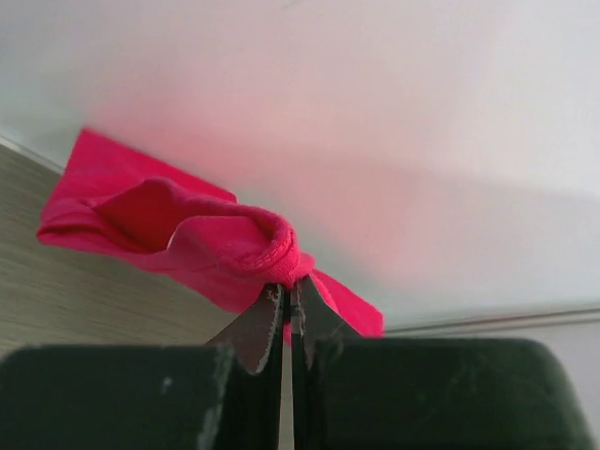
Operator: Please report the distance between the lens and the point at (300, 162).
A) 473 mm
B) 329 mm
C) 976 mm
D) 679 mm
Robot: A) 473 mm
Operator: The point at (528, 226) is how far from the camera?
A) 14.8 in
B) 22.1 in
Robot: B) 22.1 in
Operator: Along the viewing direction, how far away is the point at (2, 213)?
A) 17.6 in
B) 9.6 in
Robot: A) 17.6 in
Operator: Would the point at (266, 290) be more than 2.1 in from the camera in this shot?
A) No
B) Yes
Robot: B) Yes
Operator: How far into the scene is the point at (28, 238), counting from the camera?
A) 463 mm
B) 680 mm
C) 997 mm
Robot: A) 463 mm
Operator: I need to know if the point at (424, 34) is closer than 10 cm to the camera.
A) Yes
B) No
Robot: B) No
